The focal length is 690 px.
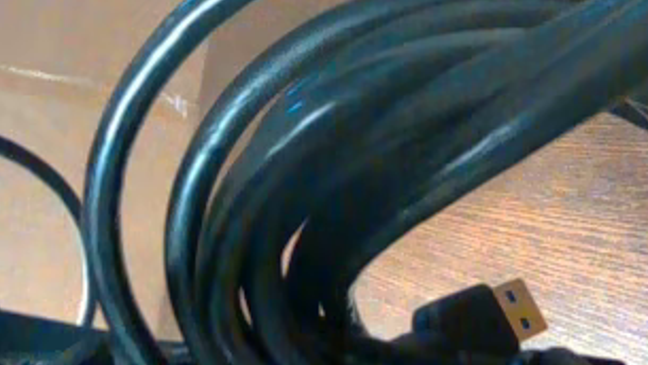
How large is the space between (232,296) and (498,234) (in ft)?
0.64

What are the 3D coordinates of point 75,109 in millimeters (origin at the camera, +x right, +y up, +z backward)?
(-274, 82, -758)

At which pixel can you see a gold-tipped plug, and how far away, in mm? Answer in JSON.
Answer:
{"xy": [493, 313], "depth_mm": 134}

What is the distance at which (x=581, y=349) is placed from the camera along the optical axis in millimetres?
237

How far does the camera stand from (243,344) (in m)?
0.11

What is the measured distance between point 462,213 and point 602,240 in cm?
8.2

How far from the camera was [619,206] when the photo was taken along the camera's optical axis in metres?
0.23

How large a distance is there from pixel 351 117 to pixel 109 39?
73.2cm

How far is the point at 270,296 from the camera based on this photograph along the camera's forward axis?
10.7cm

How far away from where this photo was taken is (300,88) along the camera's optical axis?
0.10 m

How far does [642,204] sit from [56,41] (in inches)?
26.57

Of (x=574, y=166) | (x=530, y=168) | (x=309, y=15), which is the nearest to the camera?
(x=574, y=166)

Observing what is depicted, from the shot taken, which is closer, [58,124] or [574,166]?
[574,166]

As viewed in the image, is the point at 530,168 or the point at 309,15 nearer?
the point at 530,168

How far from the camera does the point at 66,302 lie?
2.529 ft

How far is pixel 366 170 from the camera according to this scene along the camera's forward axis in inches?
3.77

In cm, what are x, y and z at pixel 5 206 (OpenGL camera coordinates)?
(-34.0, -2.5, -74.0)

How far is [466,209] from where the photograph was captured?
0.31 metres
